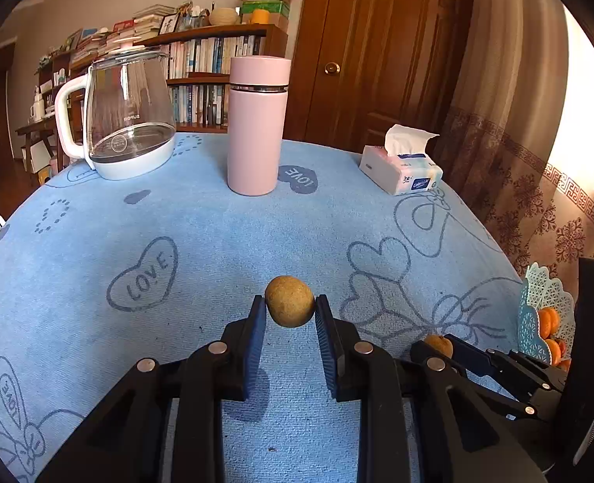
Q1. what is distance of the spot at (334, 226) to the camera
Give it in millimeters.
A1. I'd estimate 257 millimeters.

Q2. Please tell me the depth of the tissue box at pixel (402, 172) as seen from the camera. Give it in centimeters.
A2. Estimated at 31.6 centimeters.

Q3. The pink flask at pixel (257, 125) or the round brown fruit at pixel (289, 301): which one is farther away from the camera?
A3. The pink flask.

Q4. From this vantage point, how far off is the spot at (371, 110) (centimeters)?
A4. Depth: 103.7 centimeters.

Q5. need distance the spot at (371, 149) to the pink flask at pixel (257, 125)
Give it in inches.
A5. The distance is about 8.3 inches.

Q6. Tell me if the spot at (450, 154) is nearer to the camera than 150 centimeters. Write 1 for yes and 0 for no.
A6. 1

